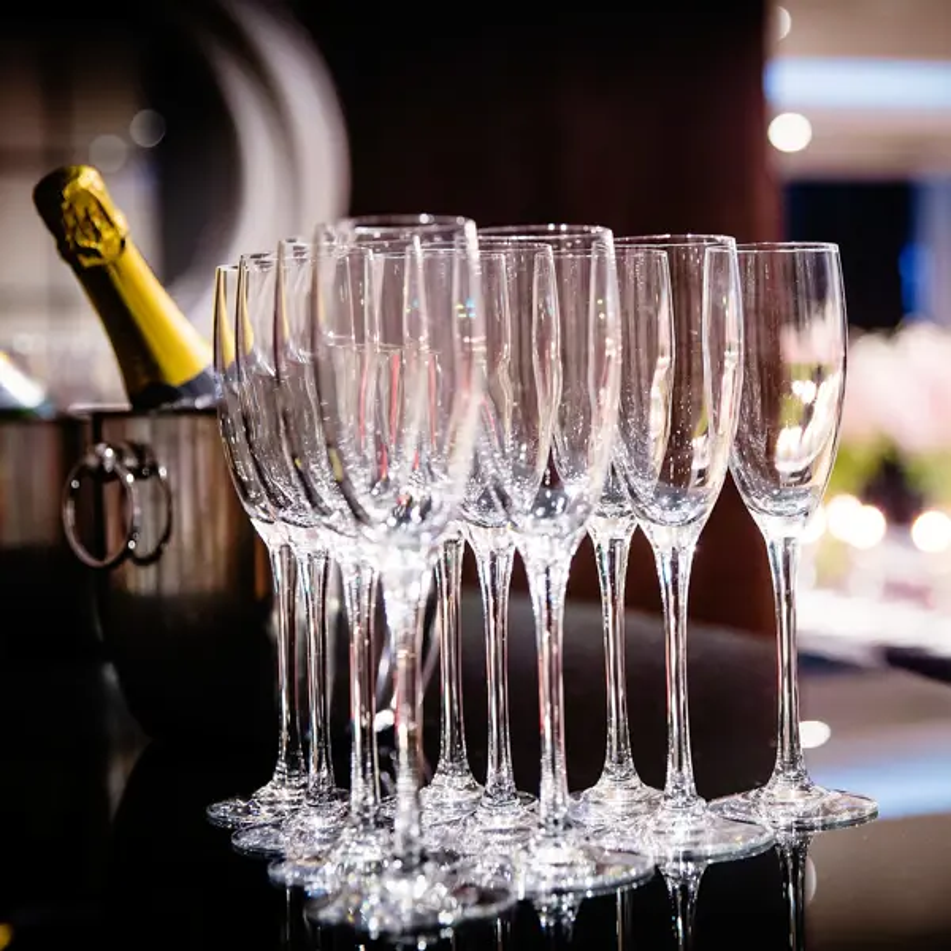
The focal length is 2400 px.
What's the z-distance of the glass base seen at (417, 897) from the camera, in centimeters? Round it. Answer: Roughly 81 centimeters
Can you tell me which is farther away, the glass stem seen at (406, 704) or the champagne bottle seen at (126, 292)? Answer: The champagne bottle
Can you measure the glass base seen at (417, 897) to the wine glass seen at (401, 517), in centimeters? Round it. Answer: Roughly 13 centimeters
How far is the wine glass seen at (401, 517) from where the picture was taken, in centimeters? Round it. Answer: Roughly 81 centimeters
